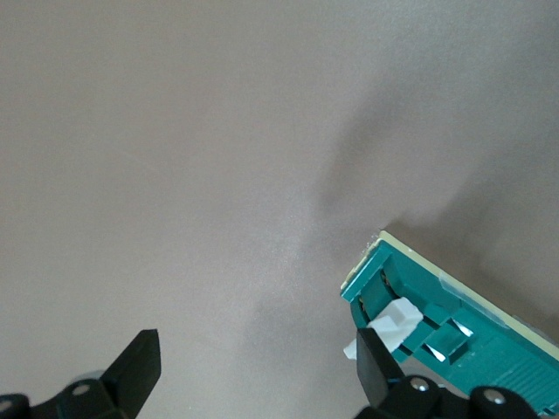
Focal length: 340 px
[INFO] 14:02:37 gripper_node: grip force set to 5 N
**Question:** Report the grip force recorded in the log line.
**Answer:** The grip force was set to 5 N.

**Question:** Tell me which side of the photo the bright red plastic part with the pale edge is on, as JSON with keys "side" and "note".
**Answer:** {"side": "right", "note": "The plastic part with the pale edge is teal, not red."}

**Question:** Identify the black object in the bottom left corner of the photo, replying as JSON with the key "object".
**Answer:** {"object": "gripper finger"}

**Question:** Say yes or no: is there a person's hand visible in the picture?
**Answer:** No, no hand is visible.

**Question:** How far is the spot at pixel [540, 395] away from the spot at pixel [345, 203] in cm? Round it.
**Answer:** roughly 14 cm

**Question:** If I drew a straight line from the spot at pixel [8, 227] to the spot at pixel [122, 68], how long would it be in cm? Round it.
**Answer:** roughly 23 cm

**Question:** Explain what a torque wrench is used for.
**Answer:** A torque wrench is used to tighten a bolt or nut to a specific torque.

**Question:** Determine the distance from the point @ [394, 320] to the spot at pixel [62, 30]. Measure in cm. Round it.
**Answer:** roughly 32 cm

